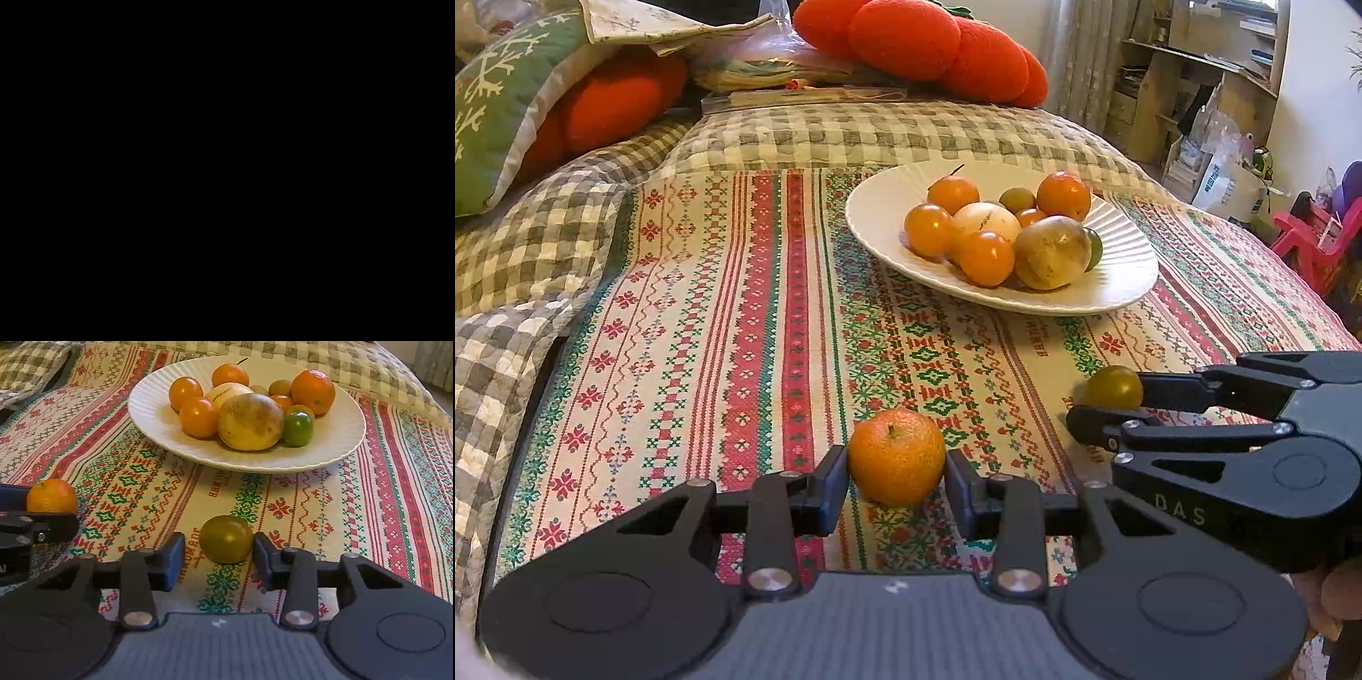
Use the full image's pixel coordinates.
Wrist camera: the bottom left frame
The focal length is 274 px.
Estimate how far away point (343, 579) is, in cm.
7.9
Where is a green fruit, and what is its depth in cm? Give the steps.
Location: (226, 538)
Opposite edges: (226, 514), (226, 564)
Span in pixels = 564 − 514 = 50 px
Real span ≈ 2.9 cm
Distance from the camera = focal length × real span ÷ span in pixels = 274 × 2.9 ÷ 50 = 15.9 cm
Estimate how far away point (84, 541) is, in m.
0.165
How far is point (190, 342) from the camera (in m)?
0.349
